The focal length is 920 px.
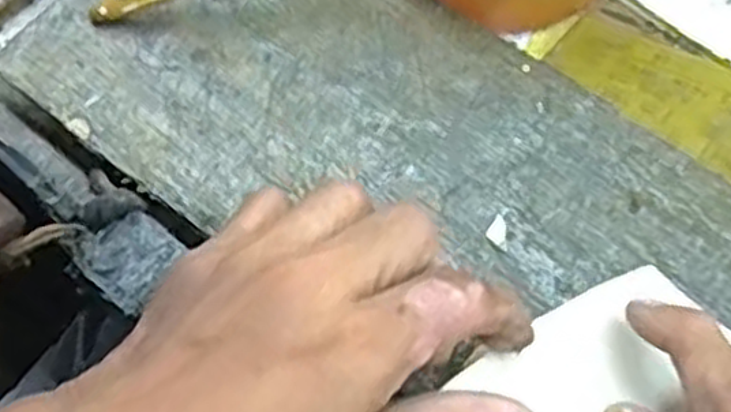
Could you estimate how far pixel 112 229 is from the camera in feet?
1.134

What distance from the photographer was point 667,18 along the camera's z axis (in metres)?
0.442

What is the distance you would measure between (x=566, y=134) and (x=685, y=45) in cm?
9.0

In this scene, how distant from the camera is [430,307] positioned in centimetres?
27.6

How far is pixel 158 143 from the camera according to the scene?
1.180 ft

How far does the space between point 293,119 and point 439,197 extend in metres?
0.065

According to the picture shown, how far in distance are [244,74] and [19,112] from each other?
9.9 centimetres

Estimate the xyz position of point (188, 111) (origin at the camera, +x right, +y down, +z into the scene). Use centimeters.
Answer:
(-7.1, -3.8, 36.6)

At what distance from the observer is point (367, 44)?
39.1 centimetres

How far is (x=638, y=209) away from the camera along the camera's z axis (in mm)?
376

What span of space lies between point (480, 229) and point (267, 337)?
0.419ft

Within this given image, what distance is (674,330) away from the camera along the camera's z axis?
1.018 feet

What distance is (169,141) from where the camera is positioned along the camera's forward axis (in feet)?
1.182

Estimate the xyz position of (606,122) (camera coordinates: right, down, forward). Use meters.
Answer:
(0.093, -0.033, 0.389)

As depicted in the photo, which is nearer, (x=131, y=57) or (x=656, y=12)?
(x=131, y=57)

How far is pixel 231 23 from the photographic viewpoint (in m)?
0.386

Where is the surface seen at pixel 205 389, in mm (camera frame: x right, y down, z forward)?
(-45, 52, 256)

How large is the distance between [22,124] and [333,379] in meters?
0.200

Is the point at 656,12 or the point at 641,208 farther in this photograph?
the point at 656,12

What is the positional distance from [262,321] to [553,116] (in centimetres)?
17.5
